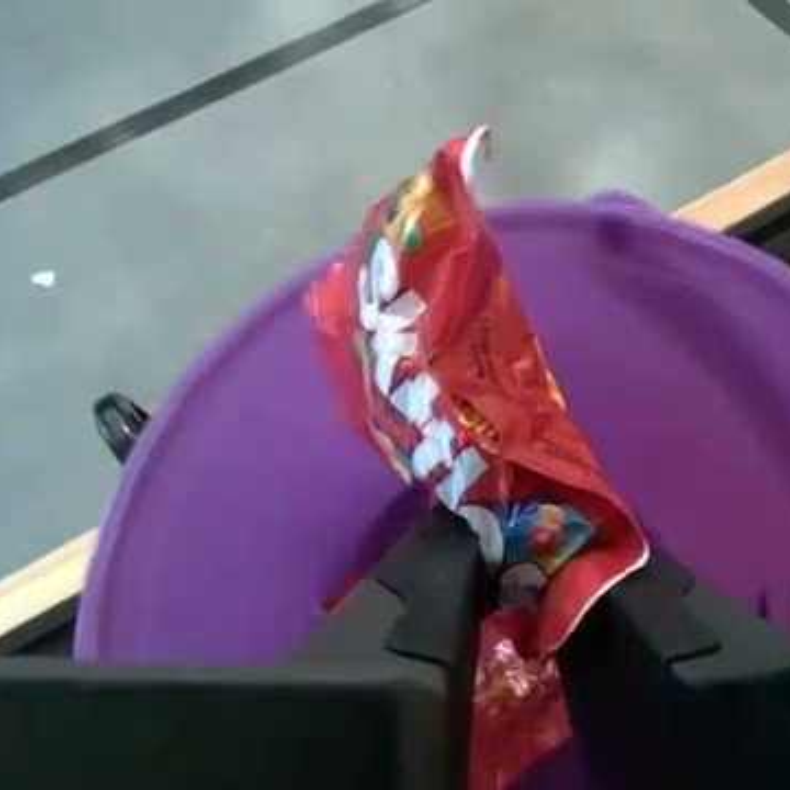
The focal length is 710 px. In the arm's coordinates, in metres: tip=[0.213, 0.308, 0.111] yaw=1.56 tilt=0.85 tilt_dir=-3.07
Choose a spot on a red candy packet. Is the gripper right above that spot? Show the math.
Red candy packet: pixel (446, 374)
Where the gripper would land: (520, 525)
Offset right in the picture ≈ -0.008 m
Offset up in the picture ≈ 0.011 m
Picture right, in the arm's axes = (cos(yaw), sin(yaw)) = (cos(1.56), sin(1.56)) = (0.011, 1.000)
Picture up, in the arm's axes = (-sin(yaw), cos(yaw)) = (-1.000, 0.011)
Move = offset right * picture right + offset up * picture up = -0.008 * (0.011, 1.000) + 0.011 * (-1.000, 0.011) = (-0.011, -0.008) m
New position = tip + move = (0.213, 0.308) + (-0.011, -0.008) = (0.202, 0.300) m
Length of the move = sqrt((-0.011)^2 + (-0.008)^2) = 0.014 m
Lined up (within 0.02 m)? 0.014 < 0.02, so yes
